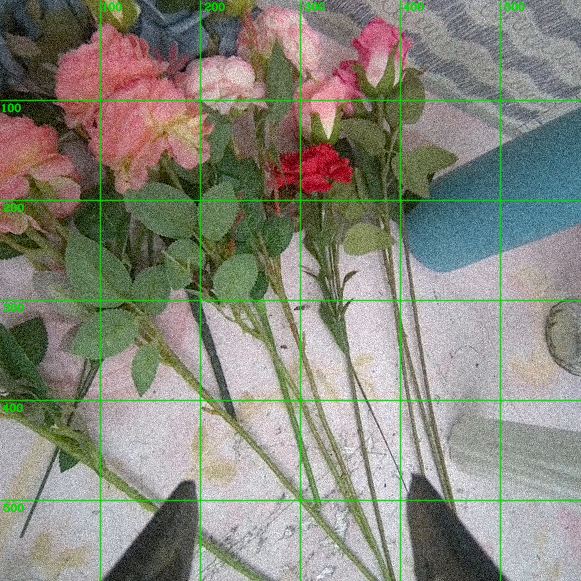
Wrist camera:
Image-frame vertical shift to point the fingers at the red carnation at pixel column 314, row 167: up
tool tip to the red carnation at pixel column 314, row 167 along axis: 26 centimetres
